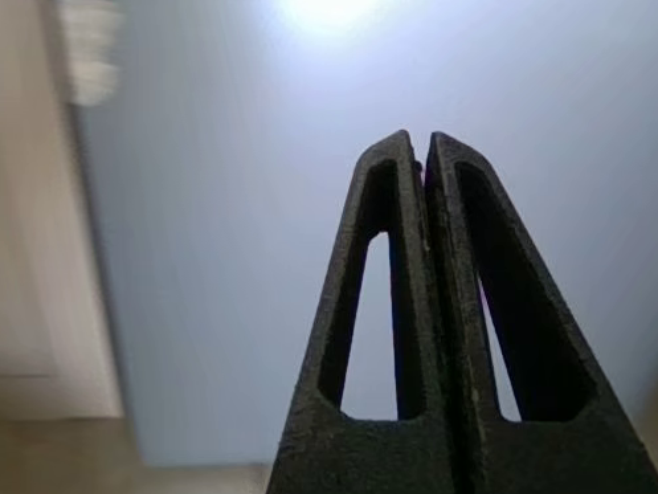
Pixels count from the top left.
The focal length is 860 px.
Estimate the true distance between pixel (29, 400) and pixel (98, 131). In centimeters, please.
52.6
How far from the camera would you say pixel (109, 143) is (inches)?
26.7
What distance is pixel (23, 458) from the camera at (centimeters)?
108.4
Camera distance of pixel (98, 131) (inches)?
26.3
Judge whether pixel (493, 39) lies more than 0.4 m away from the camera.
Yes
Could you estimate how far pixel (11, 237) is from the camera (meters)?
0.866
